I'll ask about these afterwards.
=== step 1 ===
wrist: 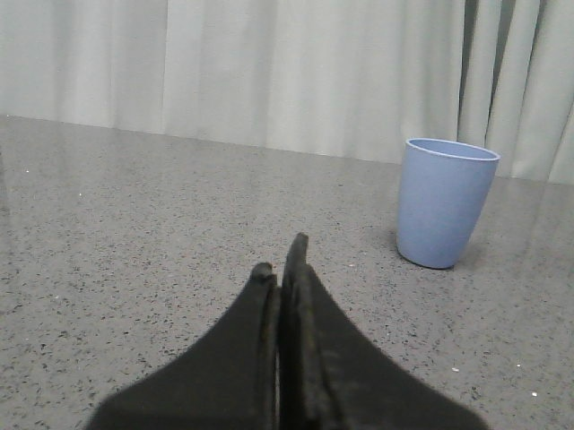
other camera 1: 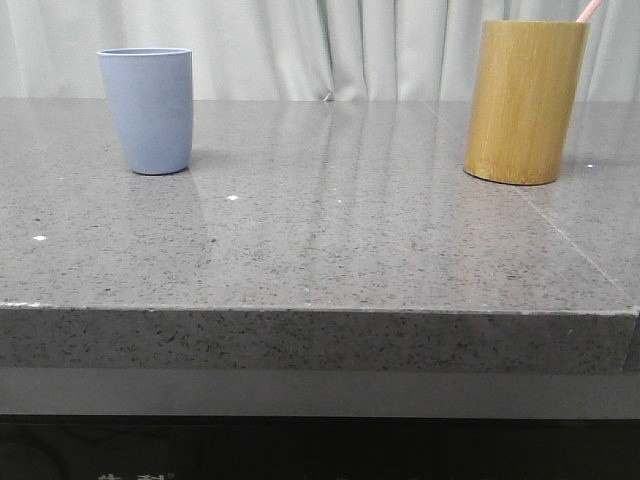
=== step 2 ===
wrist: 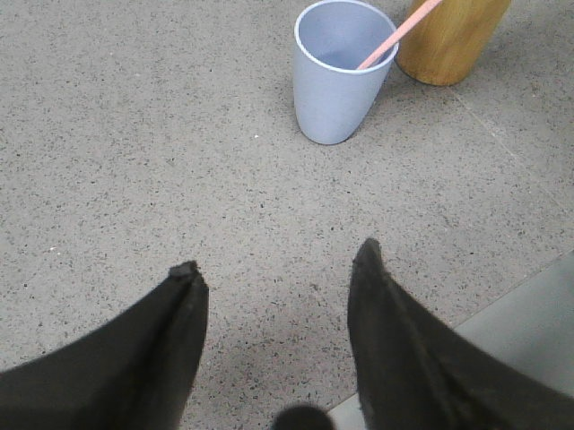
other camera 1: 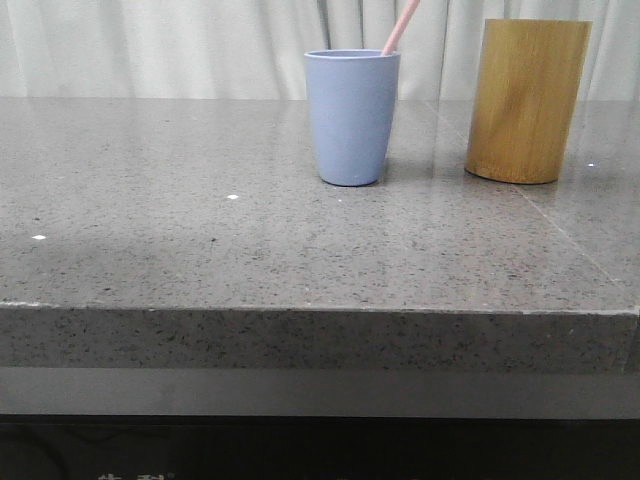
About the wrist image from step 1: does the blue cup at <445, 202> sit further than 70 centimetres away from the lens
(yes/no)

no

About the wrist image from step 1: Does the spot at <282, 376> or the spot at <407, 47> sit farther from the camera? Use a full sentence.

Comparing the spot at <282, 376> with the spot at <407, 47>, the object at greater depth is the spot at <407, 47>.

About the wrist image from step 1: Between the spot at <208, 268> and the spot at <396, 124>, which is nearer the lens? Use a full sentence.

For the spot at <396, 124> versus the spot at <208, 268>, closer to the camera is the spot at <208, 268>.

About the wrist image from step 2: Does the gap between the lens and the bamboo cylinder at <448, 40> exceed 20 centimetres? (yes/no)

yes

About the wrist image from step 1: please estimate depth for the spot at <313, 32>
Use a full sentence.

From the lens, the spot at <313, 32> is about 73.2 centimetres away.

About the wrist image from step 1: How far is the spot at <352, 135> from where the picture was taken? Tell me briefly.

The depth of the spot at <352, 135> is 79.0 centimetres.

